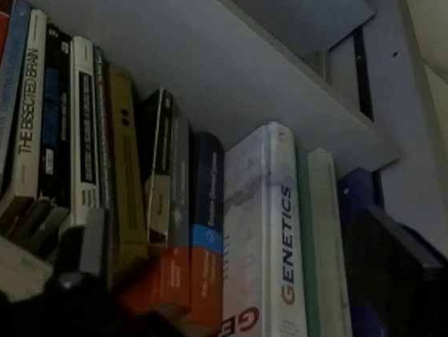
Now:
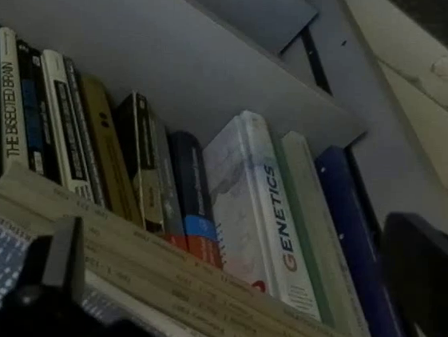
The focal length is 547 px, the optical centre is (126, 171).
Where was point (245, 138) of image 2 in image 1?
[268, 152]
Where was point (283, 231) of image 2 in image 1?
[288, 260]
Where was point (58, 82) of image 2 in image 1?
[83, 74]
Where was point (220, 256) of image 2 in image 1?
[222, 271]
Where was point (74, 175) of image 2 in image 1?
[84, 178]
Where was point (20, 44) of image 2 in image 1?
[50, 28]
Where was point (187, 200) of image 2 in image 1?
[198, 208]
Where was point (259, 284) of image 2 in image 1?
[254, 311]
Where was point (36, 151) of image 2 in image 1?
[49, 149]
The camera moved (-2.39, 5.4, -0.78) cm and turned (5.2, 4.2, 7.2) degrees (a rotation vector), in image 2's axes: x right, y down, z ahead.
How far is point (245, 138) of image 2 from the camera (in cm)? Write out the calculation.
Match in image 1: (268, 152)
Lens distortion: small
Corrected for the turn = (268, 152) rotated by (-5.2, -4.2, -7.2) degrees = (226, 187)
Disparity in y = 187 - 138 = 49 px
Pixels from centre = 187 - 171 = 16 px
Depth = (focal length * move down - pixels from centre * move ahead) / disparity = (547 * 5.4 - 16 * (-0.78)) / 49 = (2953.8 - (-12.48)) / 49 = 2966.28 / 49 = 60.5 cm
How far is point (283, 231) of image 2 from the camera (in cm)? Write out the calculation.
Match in image 1: (288, 260)
Lens distortion: small
Corrected for the turn = (288, 260) rotated by (-5.2, -4.2, -7.2) degrees = (261, 291)
Disparity in y = 291 - 231 = 60 px
Pixels from centre = 291 - 171 = 120 px
Depth = (focal length * move down - pixels from centre * move ahead) / disparity = (547 * 5.4 - 120 * (-0.78)) / 60 = (2953.8 - (-93.6)) / 60 = 3047.4 / 60 = 50.8 cm
